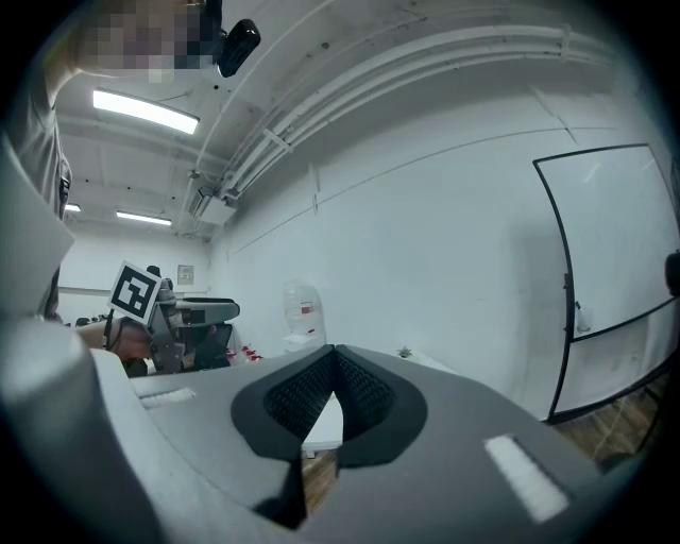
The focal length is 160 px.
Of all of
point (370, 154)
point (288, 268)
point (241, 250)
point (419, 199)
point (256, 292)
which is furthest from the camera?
point (241, 250)

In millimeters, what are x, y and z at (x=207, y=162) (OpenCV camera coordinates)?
(-2026, -1648, 1794)

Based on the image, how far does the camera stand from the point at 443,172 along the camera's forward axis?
0.913 m

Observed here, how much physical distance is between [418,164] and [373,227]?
608mm

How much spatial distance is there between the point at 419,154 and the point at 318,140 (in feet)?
4.284

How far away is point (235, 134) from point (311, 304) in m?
2.574

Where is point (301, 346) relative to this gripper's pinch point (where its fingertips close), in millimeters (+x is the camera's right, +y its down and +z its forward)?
(-296, 579, 1096)

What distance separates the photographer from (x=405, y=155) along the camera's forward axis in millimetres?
1073

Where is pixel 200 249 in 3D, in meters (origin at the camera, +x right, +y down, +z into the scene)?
(-4.076, -0.570, 3.854)

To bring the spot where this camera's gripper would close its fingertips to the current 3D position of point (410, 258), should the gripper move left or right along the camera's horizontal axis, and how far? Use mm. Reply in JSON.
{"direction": "right", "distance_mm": 497}

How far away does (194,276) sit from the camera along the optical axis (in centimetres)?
367.6

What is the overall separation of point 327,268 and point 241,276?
1.920 metres

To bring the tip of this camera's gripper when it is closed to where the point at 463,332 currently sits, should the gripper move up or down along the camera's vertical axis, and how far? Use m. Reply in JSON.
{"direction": "down", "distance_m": 0.340}

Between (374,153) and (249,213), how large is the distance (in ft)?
7.558

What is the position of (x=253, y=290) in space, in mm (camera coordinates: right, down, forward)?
(-1294, 335, 2257)

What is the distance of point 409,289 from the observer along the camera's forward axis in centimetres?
103.6

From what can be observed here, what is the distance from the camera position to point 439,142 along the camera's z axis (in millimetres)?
915

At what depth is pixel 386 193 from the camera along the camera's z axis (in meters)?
1.162

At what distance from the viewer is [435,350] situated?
89.6 centimetres

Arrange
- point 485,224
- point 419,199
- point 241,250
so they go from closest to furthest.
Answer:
1. point 485,224
2. point 419,199
3. point 241,250

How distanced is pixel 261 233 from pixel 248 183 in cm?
72.2

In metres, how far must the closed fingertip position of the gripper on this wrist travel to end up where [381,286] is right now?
1.096

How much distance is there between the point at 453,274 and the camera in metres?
0.878

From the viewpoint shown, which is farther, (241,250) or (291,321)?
(241,250)

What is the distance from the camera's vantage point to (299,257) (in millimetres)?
1685

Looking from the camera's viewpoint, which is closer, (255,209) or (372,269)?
(372,269)
